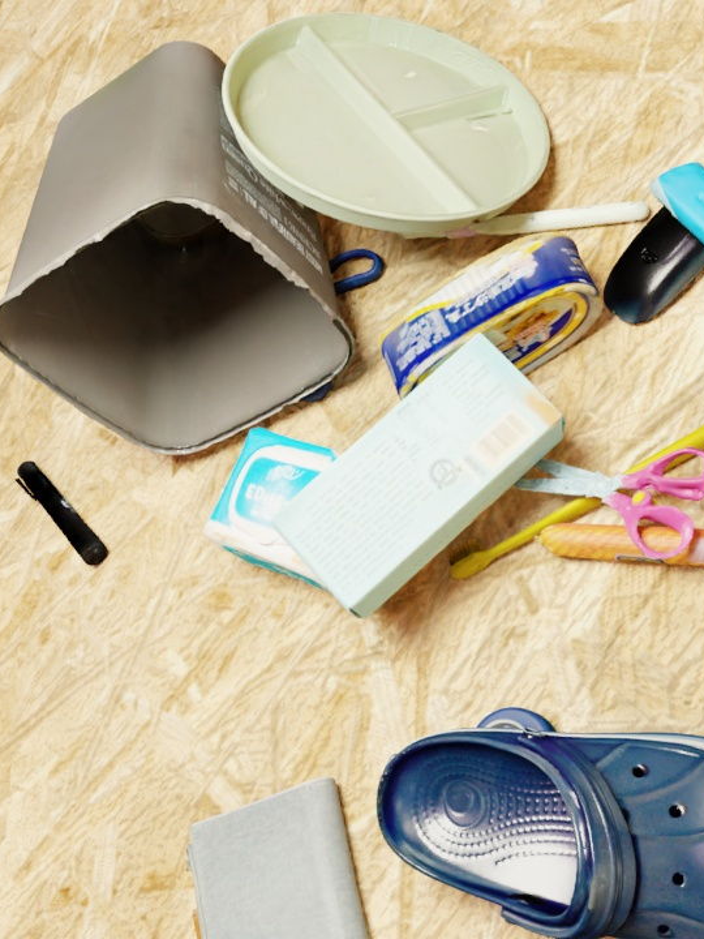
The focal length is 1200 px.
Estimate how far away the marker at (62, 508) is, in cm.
95.0
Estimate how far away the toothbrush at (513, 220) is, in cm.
83.3
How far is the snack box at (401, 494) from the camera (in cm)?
72.0
